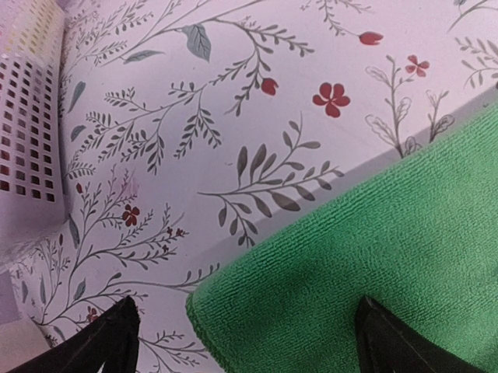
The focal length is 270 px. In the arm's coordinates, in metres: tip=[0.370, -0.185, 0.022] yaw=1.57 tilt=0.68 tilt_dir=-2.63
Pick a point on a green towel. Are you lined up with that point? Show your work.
Green towel: at (408, 240)
Spot straight below the gripper: (251, 313)
Offset right in the image ~ 0.061 m
Offset up in the image ~ 0.029 m
Image right, in the arm's axes = (cos(yaw), sin(yaw)) = (cos(1.57), sin(1.57)) = (0.001, 1.000)
Image up, in the arm's axes = (-sin(yaw), cos(yaw)) = (-1.000, 0.001)
Move = offset right * image right + offset up * image up = 0.061 * (0.001, 1.000) + 0.029 * (-1.000, 0.001) = (-0.029, 0.061) m
New position = tip + move = (0.370, -0.185) + (-0.029, 0.061) = (0.341, -0.124) m
Length of the move = sqrt((-0.029)**2 + 0.061**2) = 0.068 m
Lined up (within 0.02 m)? 0.068 >= 0.02, so no
